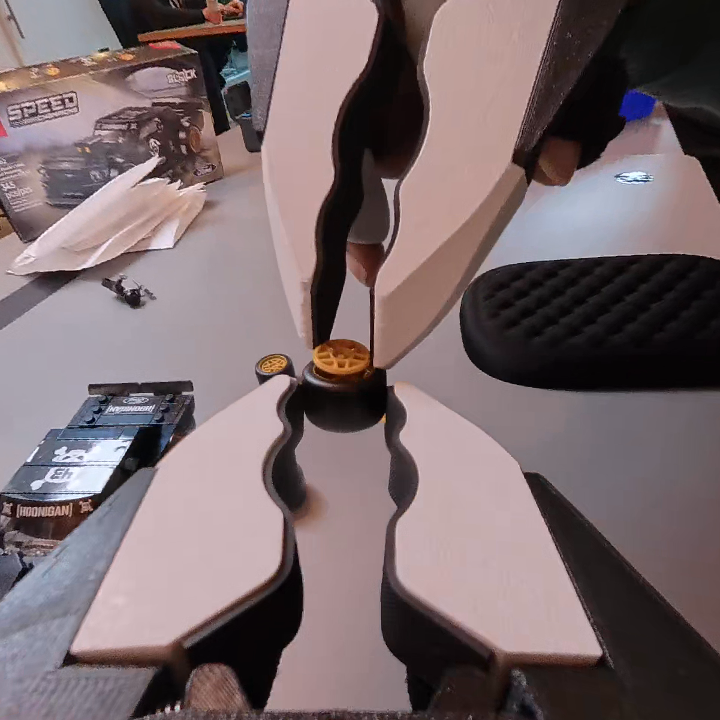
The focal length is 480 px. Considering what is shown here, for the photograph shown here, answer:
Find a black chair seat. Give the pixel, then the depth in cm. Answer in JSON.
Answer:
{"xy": [626, 319], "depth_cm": 29.3}

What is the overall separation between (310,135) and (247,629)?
115 millimetres

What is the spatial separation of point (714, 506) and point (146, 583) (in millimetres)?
235

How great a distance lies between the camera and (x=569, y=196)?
50.9 cm

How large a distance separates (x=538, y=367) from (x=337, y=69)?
0.20m

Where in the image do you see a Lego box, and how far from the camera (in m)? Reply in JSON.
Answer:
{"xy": [84, 138], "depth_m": 0.565}

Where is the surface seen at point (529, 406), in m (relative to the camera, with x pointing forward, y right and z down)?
(0.270, 0.094, 0.029)

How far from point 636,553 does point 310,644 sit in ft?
0.45

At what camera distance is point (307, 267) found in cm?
12.8

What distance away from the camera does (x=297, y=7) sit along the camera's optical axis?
0.13 meters

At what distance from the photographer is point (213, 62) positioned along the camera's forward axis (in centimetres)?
321.1

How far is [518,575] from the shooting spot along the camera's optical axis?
0.229 feet

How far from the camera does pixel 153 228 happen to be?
20.60 inches

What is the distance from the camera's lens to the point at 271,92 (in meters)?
0.14

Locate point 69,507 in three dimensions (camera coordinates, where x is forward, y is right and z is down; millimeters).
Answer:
(192, -122, 63)

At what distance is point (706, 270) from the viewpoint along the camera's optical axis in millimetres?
328

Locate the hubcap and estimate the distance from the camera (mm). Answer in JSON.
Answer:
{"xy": [340, 358], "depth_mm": 132}
